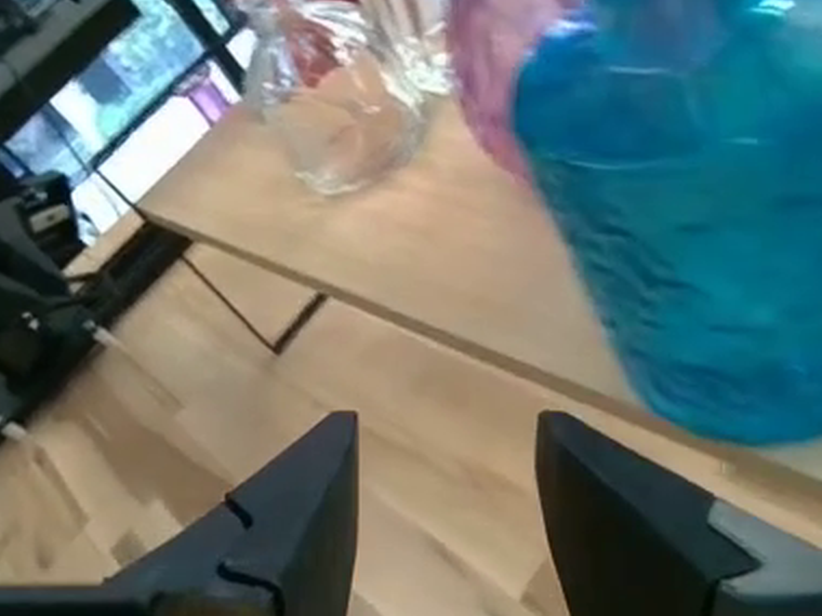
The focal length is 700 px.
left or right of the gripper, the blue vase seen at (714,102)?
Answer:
To bring the tool in line with the blue vase seen at (714,102), nudge it right.
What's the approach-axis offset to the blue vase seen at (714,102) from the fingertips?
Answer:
Depth-wise, along the approach, the blue vase seen at (714,102) lies in front of the fingers by 0.011 m.
